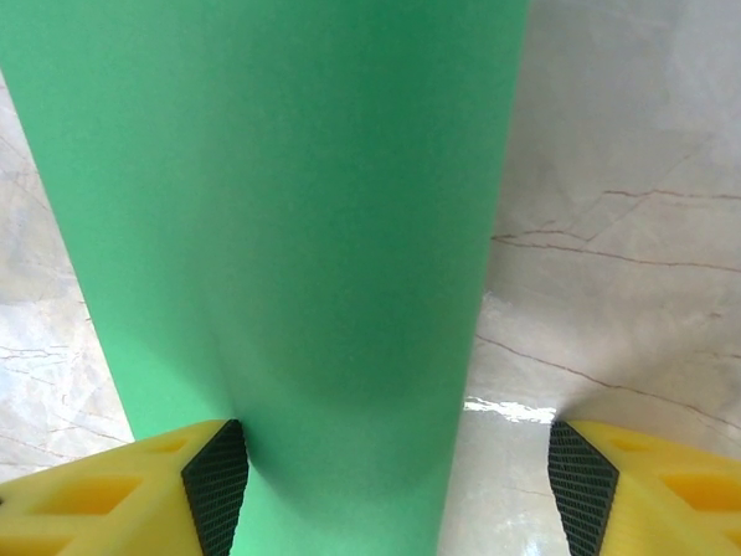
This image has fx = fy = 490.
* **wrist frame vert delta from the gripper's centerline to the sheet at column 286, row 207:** up: 4.5 centimeters
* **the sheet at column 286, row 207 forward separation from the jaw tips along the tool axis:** 0.6 centimeters
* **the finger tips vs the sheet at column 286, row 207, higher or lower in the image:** lower
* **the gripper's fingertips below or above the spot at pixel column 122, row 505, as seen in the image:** above
